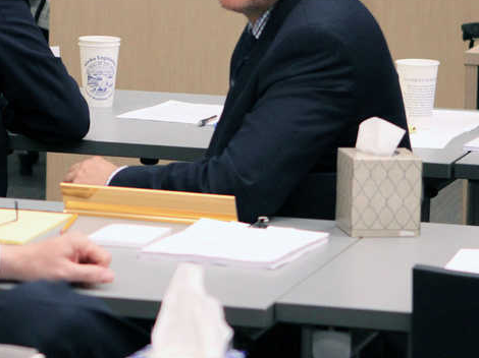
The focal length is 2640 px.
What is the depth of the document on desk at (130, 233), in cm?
402.6
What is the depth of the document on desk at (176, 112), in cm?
625.7
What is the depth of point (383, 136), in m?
4.121
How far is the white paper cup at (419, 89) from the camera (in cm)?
604.1
